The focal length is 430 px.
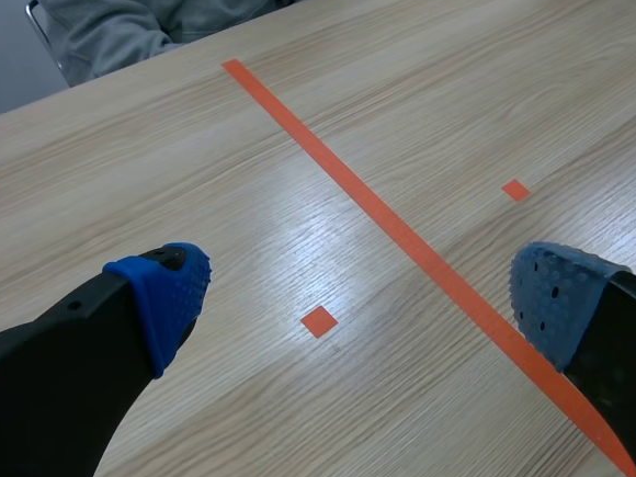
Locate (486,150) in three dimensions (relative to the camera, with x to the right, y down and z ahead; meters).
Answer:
(0.162, -0.085, 0.412)

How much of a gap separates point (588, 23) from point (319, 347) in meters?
0.525

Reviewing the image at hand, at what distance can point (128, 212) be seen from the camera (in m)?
0.383

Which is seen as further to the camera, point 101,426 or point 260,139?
point 260,139

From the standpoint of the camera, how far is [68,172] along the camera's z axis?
0.412 meters

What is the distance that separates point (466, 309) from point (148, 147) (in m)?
0.331

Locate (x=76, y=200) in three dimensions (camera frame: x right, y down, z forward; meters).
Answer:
(-0.219, -0.035, 0.393)

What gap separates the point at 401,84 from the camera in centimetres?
46.9

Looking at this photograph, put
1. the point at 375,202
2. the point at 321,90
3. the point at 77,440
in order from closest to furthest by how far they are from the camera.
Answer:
the point at 77,440
the point at 375,202
the point at 321,90

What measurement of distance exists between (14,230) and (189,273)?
36.0cm

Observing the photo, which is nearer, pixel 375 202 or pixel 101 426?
pixel 101 426

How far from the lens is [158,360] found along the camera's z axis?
0.312ft

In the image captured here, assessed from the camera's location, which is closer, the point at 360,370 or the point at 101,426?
the point at 101,426

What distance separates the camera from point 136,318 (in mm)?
89

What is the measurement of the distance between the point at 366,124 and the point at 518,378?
10.71 inches

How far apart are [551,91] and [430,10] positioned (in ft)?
0.637

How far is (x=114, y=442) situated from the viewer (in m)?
0.277

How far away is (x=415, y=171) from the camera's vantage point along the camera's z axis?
400 mm

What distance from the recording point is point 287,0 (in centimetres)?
62.9

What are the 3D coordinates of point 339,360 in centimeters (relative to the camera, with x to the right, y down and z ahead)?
(1.5, 8.6, 30.4)

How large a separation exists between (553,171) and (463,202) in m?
0.097

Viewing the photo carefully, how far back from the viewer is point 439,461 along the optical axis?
266 millimetres

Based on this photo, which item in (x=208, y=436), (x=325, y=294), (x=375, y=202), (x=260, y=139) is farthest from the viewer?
(x=260, y=139)
